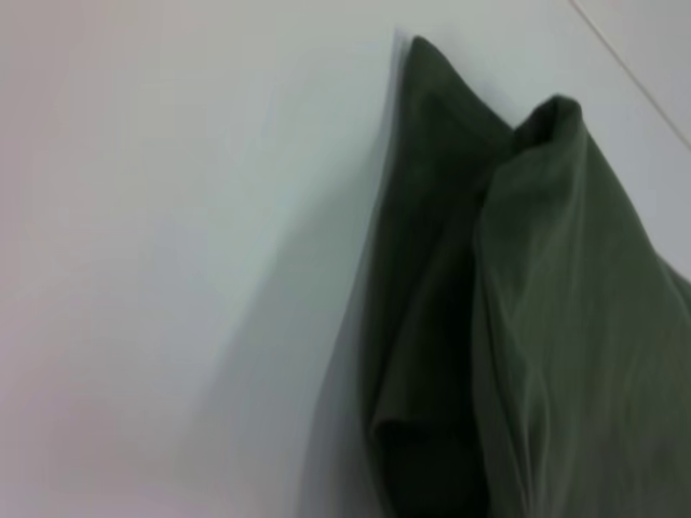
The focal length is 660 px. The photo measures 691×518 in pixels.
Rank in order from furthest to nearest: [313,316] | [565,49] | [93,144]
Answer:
1. [565,49]
2. [313,316]
3. [93,144]

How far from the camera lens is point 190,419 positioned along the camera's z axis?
0.180m

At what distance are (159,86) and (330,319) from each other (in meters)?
0.090

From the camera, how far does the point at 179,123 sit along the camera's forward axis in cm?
19.4

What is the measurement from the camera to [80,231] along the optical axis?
0.170m

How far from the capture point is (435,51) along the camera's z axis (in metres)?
0.274

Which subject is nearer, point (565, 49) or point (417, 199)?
point (417, 199)

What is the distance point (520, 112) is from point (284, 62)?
5.39 inches

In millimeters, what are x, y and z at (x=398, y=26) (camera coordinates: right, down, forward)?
(24, -95, 266)

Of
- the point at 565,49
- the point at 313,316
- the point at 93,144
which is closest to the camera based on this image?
the point at 93,144

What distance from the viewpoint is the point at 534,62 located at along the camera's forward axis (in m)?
0.328

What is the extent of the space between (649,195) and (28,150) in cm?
33.4

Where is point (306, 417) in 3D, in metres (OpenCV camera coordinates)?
(-0.010, 0.048, 0.205)

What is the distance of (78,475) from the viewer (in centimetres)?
16.0

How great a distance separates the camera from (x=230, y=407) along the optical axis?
189 millimetres

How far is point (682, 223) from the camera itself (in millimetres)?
401

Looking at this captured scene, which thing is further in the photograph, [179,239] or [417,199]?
[417,199]

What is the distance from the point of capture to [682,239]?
397 millimetres

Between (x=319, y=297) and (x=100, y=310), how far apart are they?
72 millimetres

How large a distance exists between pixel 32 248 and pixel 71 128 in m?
0.034

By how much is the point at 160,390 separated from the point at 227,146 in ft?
0.251

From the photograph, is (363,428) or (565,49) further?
(565,49)

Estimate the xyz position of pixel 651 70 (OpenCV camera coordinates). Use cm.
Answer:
(19.5, -12.0, 41.4)
